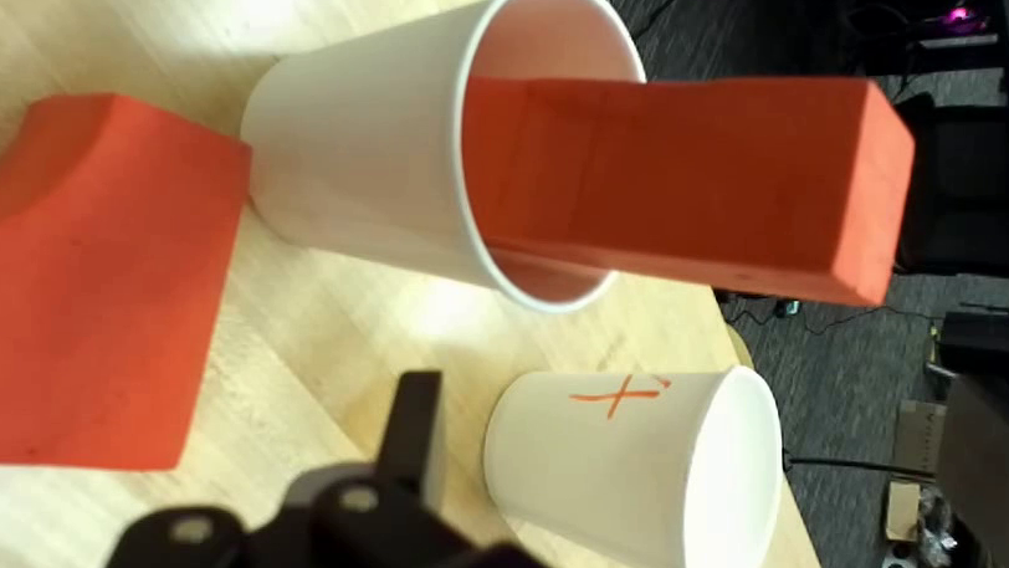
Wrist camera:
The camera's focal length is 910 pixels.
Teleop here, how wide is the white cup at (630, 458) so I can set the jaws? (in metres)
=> ~0.07 m
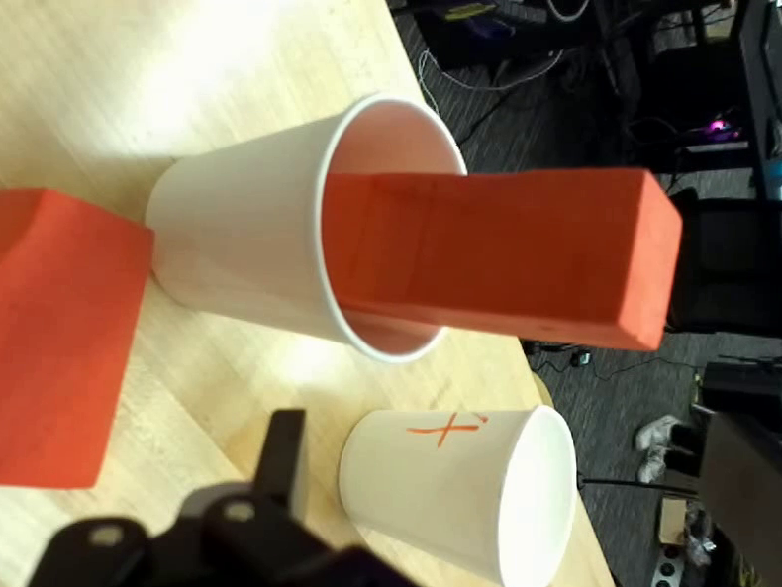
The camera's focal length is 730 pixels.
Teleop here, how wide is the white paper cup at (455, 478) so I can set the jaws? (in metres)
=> ~0.07 m
